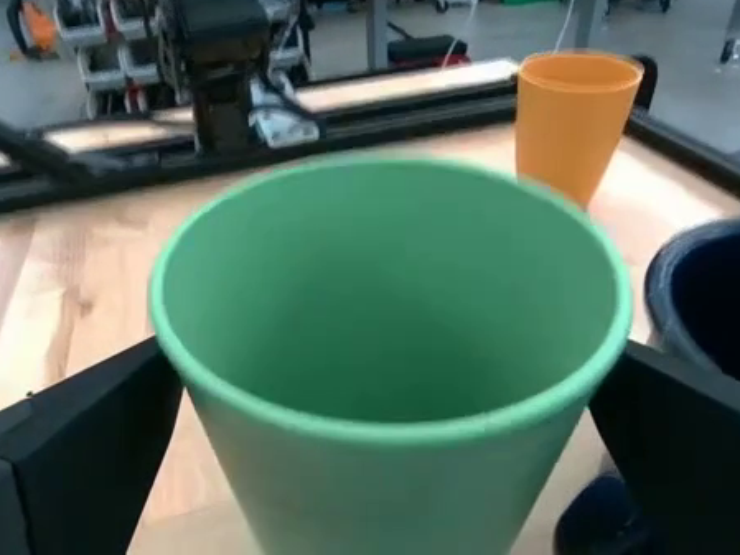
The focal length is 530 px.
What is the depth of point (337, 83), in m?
0.677
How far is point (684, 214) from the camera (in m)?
0.391
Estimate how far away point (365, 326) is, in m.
0.153
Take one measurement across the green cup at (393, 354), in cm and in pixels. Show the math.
Actual span ~ 6.9 cm
Opposite edges: (165, 354), (620, 354)
Span in the image = 620 - 165 = 455 px
